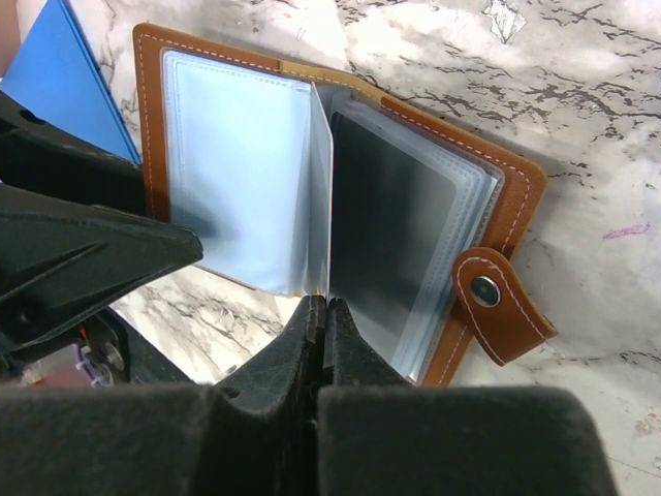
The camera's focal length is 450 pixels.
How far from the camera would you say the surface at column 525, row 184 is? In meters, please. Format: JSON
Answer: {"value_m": 0.120}
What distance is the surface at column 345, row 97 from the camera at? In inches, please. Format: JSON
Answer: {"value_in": 5.9}
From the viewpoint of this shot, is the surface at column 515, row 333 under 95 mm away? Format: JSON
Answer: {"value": false}
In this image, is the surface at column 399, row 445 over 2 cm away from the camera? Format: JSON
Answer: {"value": true}
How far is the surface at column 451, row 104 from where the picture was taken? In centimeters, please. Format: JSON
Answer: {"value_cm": 13.6}
